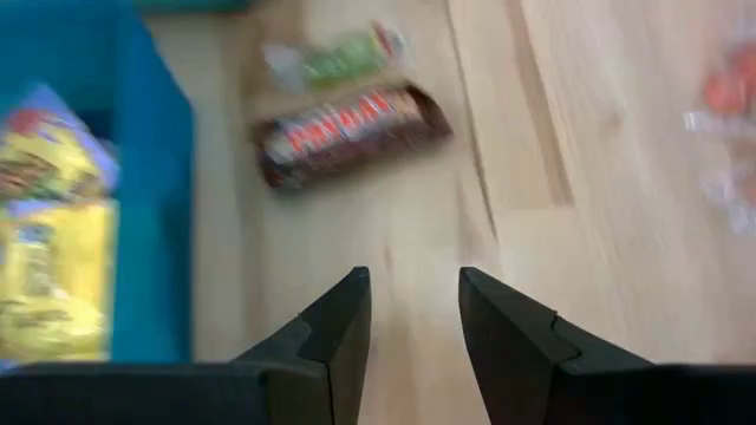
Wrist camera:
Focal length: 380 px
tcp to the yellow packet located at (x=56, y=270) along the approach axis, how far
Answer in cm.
The yellow packet located at (x=56, y=270) is 5.5 centimetres ahead.

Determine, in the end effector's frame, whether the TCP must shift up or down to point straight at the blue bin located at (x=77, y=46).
To aim directly at the blue bin located at (x=77, y=46), the end effector must shift, in its own frame, up.

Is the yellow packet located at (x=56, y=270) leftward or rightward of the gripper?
Left, no doubt.

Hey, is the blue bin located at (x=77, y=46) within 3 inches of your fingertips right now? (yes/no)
No.

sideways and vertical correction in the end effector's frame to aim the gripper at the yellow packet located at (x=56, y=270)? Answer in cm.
The alignment correction needed for the yellow packet located at (x=56, y=270) in the end effector's frame is 15.7 centimetres left and 2.6 centimetres down.

